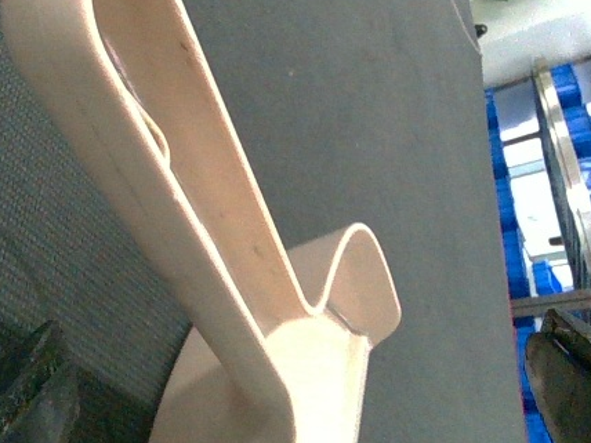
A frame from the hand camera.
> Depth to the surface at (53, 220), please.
Roughly 0.170 meters from the viewpoint.
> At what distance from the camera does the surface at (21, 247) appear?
Approximately 0.159 meters.
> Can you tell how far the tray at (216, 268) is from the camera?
Maybe 0.103 meters.
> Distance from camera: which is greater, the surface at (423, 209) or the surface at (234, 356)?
The more distant is the surface at (423, 209).
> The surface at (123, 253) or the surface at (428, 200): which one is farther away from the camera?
It would be the surface at (428, 200).
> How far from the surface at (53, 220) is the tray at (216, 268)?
My estimate is 0.092 meters.
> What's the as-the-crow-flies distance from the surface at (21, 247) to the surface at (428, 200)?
Best guess: 0.519 meters.
